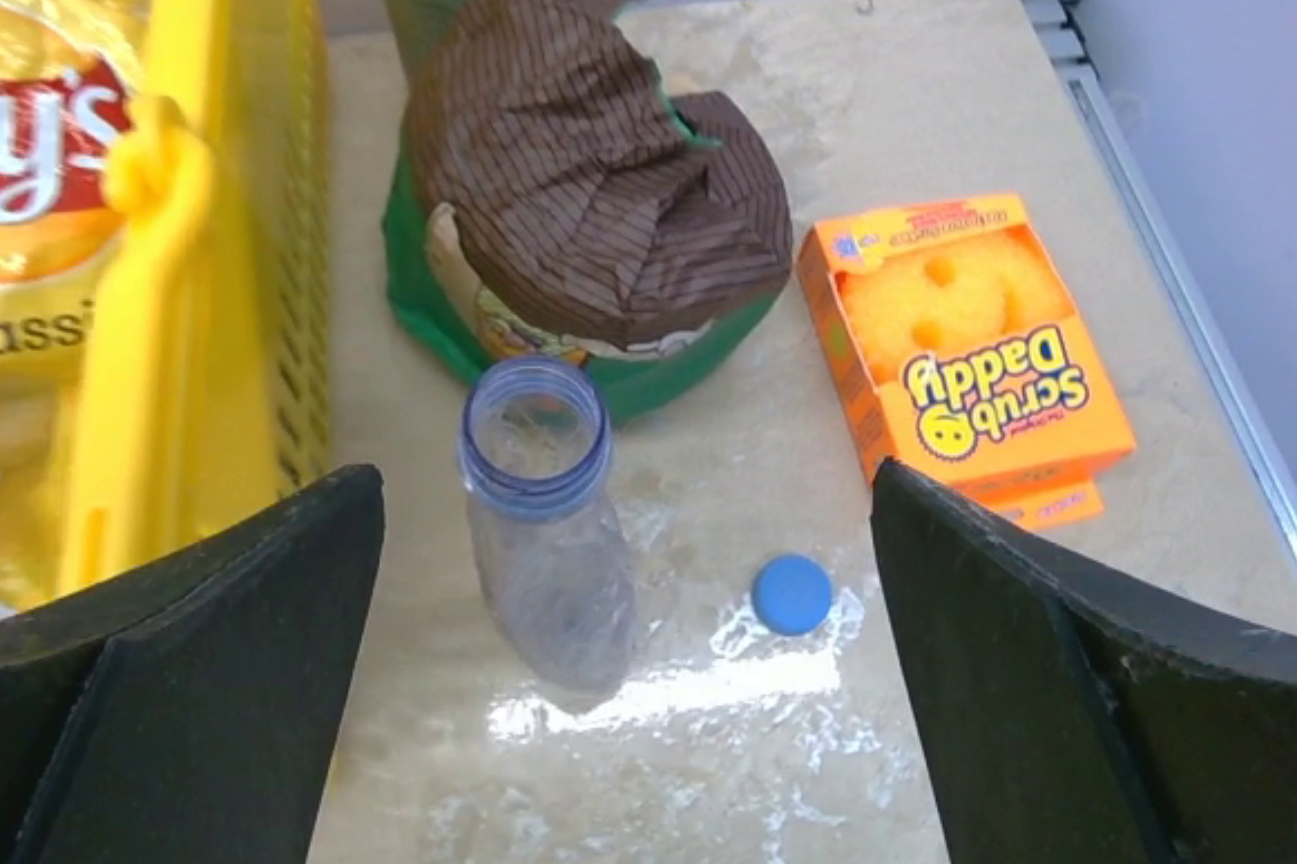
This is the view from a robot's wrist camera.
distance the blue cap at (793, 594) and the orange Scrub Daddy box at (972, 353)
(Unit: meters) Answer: Roughly 0.131 m in a straight line.
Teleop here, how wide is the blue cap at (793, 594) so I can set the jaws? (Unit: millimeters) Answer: Probably around 34 mm.
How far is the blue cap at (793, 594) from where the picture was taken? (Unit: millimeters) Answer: Looks like 366 mm.
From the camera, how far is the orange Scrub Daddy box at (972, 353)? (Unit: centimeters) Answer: Its depth is about 38.2 cm.
